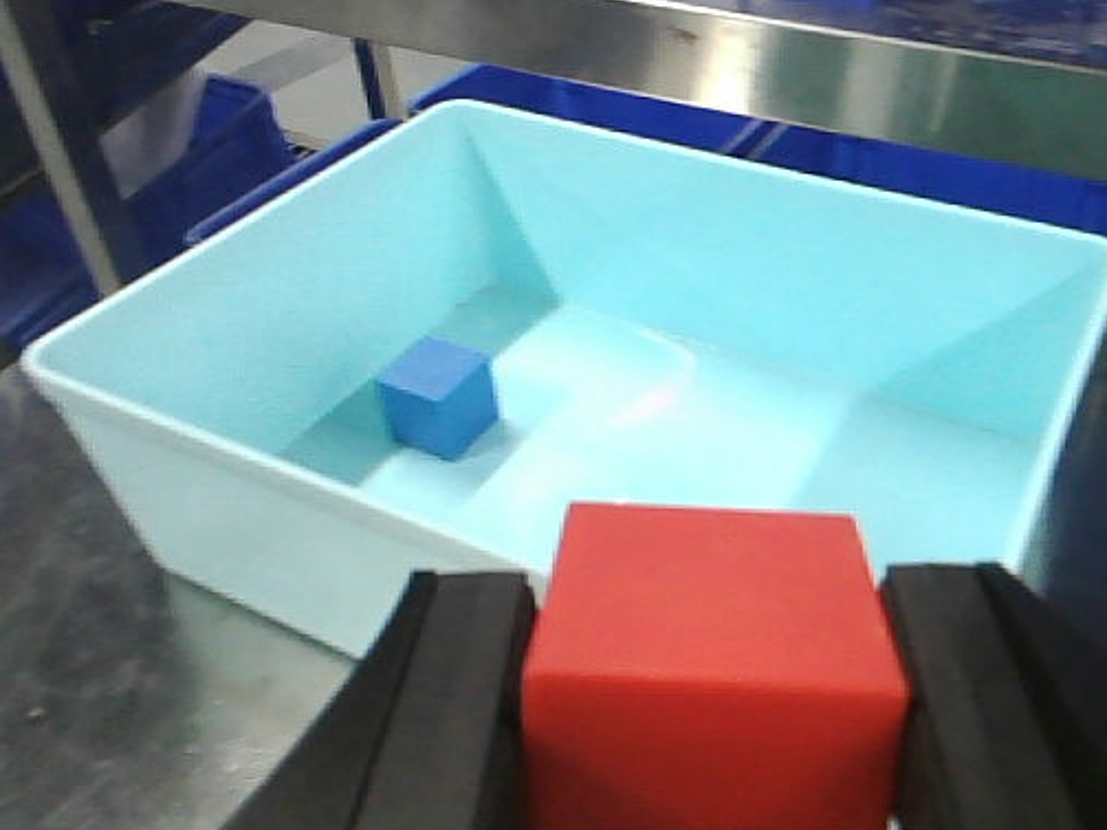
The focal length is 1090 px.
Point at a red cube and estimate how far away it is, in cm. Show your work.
Location: (714, 705)
Edges: (524, 706), (905, 709)
Apparent size = sqrt((905 - 524)**2 + (709 - 706)**2) = 381 px
True size ~ 3.3 cm
Depth = focal length * true size / apparent size = 1090 * 3.3 / 381 = 9.4 cm
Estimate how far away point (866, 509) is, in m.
0.436
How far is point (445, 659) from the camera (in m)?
0.094
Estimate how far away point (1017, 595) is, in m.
0.103
